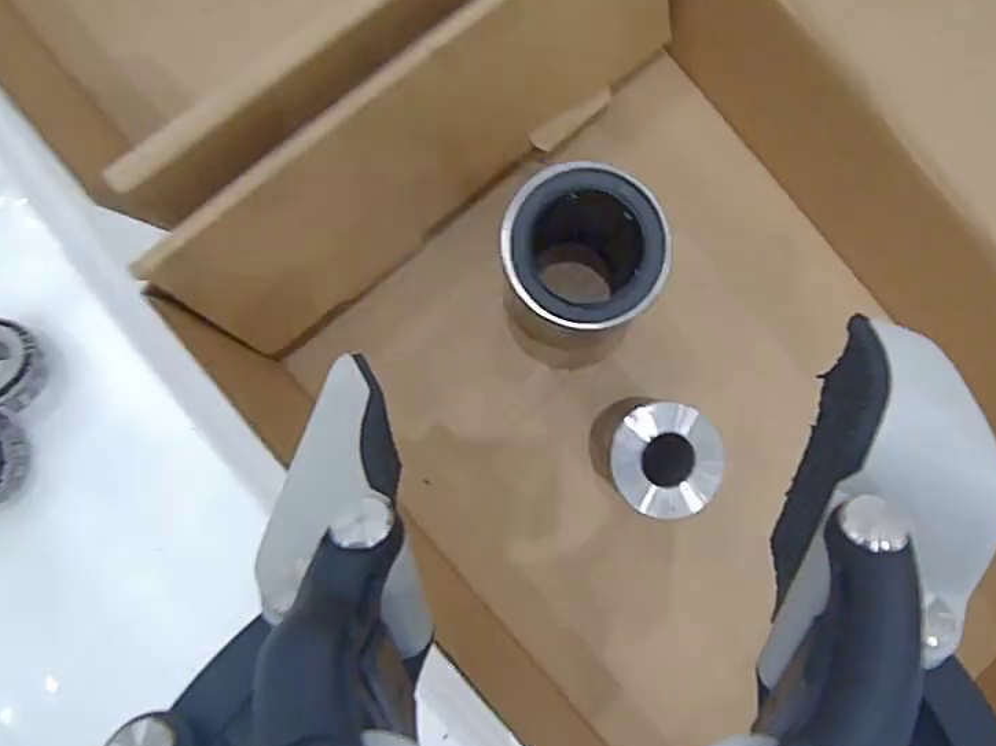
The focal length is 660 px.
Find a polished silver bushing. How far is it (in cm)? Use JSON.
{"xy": [632, 478], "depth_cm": 20.7}
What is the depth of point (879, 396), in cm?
9.3
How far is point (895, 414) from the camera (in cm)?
9.0
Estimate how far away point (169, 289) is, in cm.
19.2
